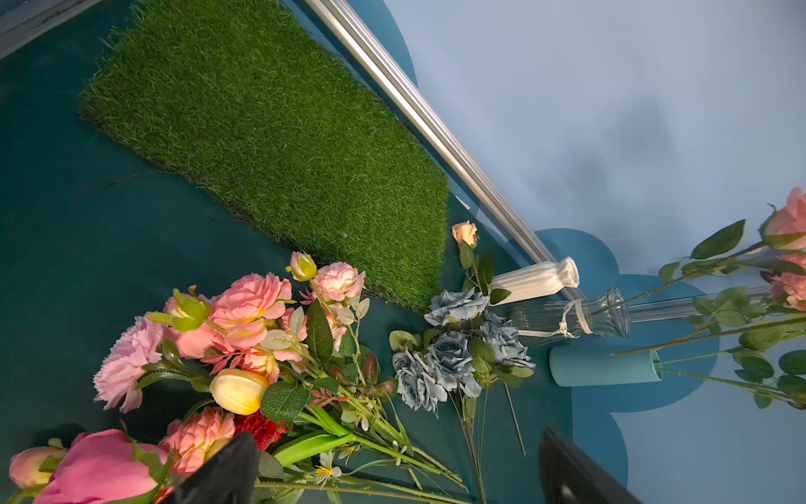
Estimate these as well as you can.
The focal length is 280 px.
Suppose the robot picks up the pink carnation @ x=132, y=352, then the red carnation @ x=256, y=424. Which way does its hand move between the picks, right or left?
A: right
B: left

A

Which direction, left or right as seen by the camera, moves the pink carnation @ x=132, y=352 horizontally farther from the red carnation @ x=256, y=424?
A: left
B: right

A

